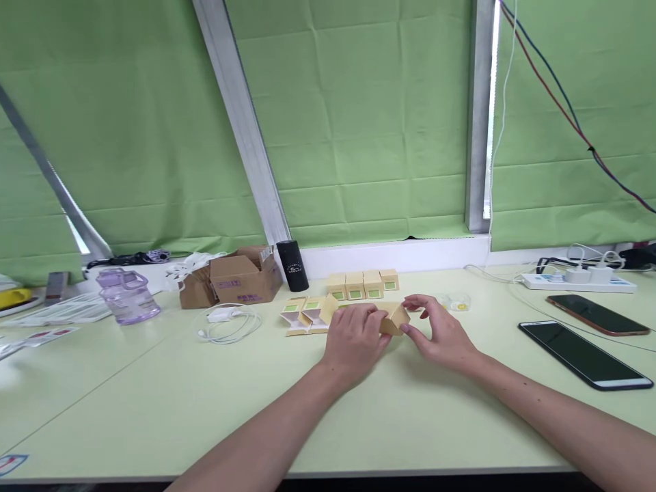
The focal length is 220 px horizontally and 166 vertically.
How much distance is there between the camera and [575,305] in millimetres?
538

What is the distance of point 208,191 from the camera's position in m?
0.884

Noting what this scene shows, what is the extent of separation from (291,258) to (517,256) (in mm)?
798

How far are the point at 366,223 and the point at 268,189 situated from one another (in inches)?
15.53

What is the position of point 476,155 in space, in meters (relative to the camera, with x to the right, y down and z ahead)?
(0.500, -0.403, 0.670)

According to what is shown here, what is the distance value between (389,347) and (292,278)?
17.03 inches

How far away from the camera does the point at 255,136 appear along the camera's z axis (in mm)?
759

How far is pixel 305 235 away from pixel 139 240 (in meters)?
0.732

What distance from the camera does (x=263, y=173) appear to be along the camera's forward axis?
0.802 m

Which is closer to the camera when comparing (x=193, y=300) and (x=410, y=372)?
(x=410, y=372)

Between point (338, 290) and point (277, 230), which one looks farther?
point (277, 230)

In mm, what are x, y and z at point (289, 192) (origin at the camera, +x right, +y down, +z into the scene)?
(-139, -264, 838)

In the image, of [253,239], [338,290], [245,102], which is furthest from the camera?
[253,239]

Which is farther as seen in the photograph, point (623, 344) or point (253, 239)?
point (253, 239)

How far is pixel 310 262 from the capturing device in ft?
2.765

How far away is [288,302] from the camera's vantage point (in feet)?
1.989

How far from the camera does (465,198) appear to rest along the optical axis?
775 mm

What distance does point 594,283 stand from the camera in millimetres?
483

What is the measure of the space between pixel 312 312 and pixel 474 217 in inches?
28.50

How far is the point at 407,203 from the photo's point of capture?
81.8 cm

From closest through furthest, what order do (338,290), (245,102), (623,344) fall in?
(623,344) → (338,290) → (245,102)

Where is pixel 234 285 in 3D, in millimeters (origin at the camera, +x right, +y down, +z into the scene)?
(-269, 155, 692)

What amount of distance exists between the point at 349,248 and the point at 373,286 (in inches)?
10.52
